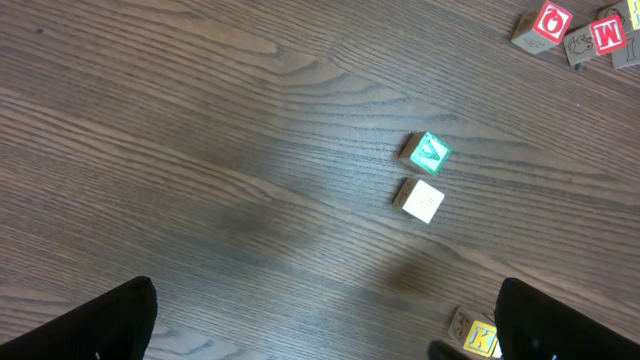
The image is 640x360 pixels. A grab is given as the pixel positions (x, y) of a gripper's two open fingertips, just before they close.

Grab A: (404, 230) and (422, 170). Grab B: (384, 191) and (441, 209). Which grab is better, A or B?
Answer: B

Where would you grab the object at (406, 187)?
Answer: [[385, 186], [441, 210]]

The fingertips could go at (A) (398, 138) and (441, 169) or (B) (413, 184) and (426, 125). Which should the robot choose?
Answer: A

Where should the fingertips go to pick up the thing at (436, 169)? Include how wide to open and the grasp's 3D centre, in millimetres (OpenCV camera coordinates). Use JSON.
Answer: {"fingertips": [[394, 138], [444, 170]], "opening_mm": 58, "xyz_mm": [94, -24, 309]}

